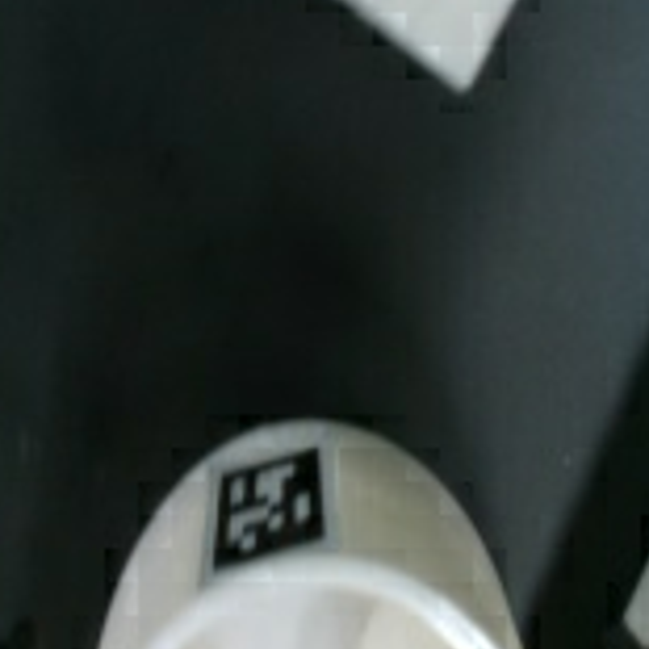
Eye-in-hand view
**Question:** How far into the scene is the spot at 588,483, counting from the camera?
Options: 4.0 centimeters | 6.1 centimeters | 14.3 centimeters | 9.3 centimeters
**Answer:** 14.3 centimeters

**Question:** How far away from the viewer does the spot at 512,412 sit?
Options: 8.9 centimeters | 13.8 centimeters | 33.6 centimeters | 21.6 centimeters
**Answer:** 13.8 centimeters

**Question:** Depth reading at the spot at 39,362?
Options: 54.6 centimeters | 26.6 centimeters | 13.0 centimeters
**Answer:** 13.0 centimeters

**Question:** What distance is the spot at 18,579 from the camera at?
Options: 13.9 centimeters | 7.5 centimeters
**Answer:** 13.9 centimeters

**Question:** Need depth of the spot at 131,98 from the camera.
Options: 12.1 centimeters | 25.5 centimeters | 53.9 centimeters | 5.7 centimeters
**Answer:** 12.1 centimeters

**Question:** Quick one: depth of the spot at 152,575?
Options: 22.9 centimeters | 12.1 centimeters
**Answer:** 12.1 centimeters

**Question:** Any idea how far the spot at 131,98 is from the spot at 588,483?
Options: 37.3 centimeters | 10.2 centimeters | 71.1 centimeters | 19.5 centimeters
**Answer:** 10.2 centimeters

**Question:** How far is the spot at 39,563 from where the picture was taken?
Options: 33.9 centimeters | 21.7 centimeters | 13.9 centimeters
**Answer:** 13.9 centimeters

